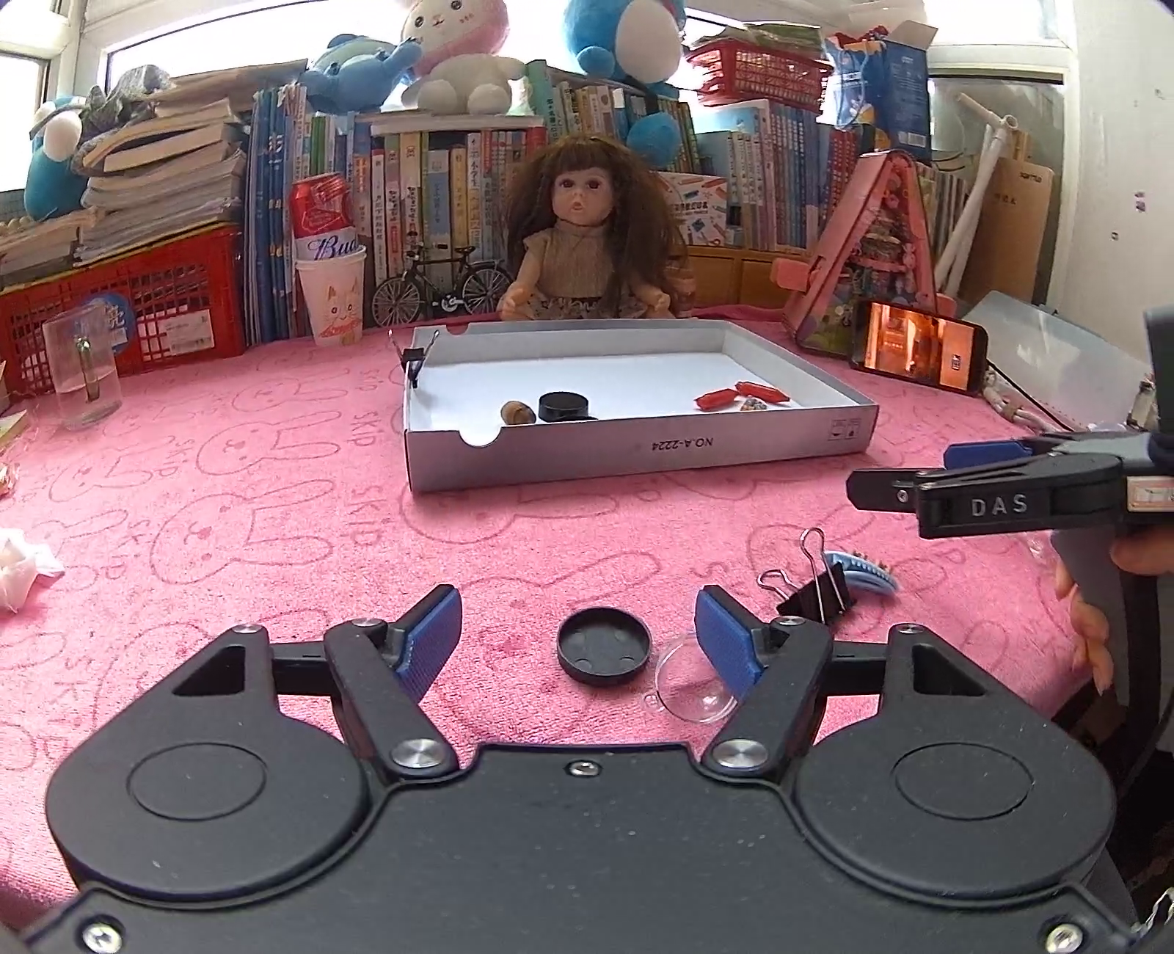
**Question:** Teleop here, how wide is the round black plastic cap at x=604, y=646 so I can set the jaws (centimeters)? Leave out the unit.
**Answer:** 3.3

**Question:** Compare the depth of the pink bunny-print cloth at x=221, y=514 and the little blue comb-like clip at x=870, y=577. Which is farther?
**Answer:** pink bunny-print cloth

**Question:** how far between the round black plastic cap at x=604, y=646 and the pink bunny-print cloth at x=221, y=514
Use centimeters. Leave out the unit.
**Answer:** 21.4

